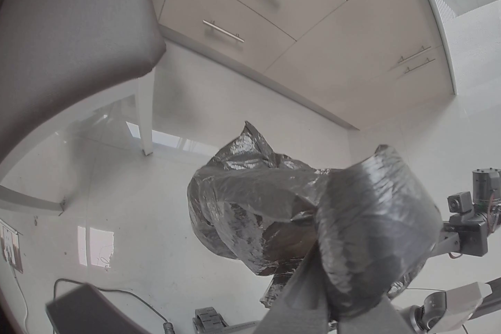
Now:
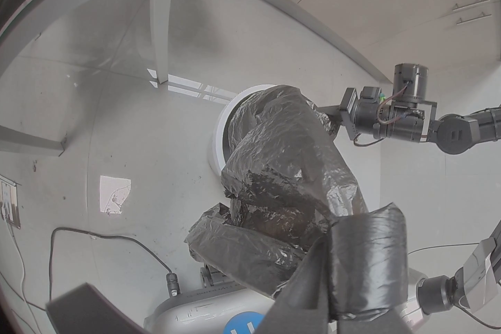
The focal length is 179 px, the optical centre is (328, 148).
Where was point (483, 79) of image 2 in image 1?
[439, 114]
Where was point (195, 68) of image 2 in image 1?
[176, 139]
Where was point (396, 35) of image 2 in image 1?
[354, 90]
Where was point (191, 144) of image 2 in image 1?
[177, 209]
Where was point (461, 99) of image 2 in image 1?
[421, 135]
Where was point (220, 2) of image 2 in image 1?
[195, 75]
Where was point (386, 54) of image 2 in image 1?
[348, 106]
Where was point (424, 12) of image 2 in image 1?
[374, 68]
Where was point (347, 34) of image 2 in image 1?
[310, 94]
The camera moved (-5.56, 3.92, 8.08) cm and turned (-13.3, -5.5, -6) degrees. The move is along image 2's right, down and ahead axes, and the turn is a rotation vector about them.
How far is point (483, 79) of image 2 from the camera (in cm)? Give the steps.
In image 1: (439, 114)
Lens distortion: too large to triangulate
Estimated depth ≈ 71.2 cm
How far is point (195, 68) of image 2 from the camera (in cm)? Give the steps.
In image 1: (176, 139)
Lens distortion: too large to triangulate
Estimated depth ≈ 41.0 cm
